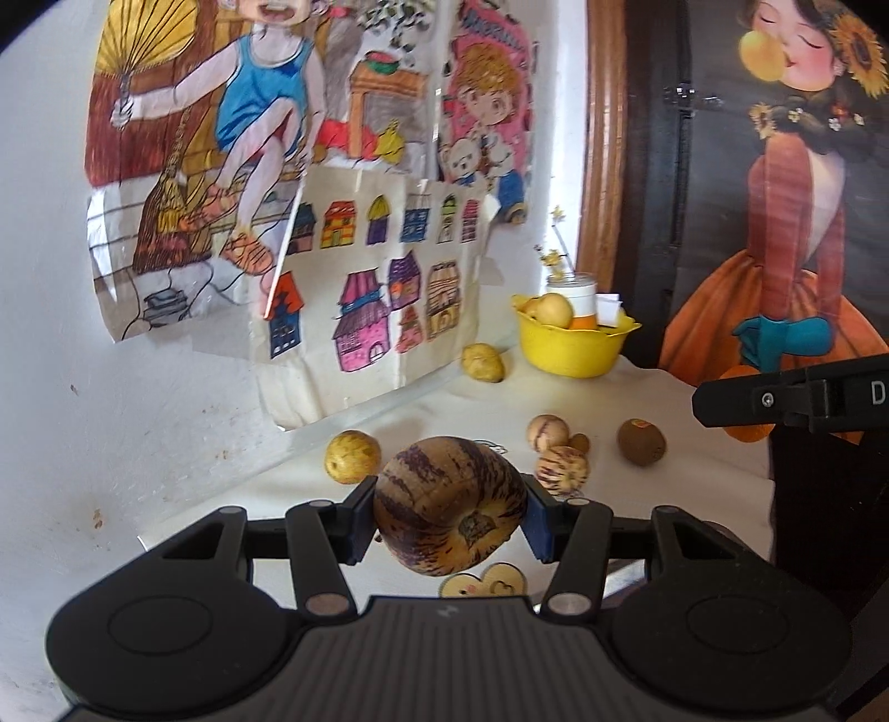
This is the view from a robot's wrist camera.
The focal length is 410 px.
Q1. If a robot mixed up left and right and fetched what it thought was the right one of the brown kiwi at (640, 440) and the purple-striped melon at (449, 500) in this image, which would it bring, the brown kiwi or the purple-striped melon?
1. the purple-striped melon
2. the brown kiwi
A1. 1

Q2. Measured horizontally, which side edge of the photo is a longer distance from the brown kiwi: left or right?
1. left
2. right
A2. 1

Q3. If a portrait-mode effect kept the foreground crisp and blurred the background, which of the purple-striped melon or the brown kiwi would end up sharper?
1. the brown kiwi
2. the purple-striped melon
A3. 2

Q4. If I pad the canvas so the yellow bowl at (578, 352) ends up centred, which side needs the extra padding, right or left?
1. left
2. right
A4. 2

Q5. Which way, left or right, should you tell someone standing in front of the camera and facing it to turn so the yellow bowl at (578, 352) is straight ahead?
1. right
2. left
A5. 2

